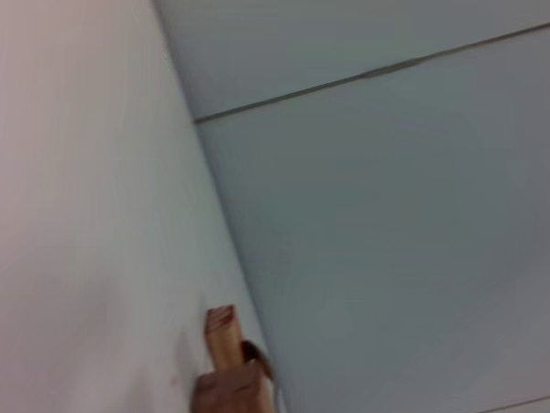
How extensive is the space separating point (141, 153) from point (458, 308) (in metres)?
0.411

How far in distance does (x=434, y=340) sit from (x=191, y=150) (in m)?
0.328

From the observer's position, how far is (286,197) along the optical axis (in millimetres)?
507

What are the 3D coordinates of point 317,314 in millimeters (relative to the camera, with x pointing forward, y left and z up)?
(557, -42, -108)

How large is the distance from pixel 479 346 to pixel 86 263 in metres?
0.515

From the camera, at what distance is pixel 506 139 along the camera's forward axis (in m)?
0.497

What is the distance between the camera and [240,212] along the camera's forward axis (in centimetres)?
51.0

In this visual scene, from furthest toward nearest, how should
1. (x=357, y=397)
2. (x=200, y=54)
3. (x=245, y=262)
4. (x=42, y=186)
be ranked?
(x=357, y=397) → (x=245, y=262) → (x=200, y=54) → (x=42, y=186)

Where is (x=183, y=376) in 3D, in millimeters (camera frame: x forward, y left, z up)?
(220, 36, -67)

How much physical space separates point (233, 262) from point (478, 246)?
236mm

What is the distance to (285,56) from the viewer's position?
46.2cm

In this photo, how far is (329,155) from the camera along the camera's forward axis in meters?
0.494

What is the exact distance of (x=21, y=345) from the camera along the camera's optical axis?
108mm

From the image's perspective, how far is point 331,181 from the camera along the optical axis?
50.3 centimetres

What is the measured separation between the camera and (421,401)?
0.602 metres

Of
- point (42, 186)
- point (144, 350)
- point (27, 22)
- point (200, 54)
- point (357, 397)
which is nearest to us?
point (42, 186)

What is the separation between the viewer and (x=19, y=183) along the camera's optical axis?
0.415 ft

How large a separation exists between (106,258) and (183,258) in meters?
0.111

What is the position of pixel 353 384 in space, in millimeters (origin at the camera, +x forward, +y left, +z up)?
(592, -83, -188)

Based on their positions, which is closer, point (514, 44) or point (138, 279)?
point (138, 279)

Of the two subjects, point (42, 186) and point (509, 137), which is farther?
point (509, 137)

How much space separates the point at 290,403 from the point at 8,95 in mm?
528
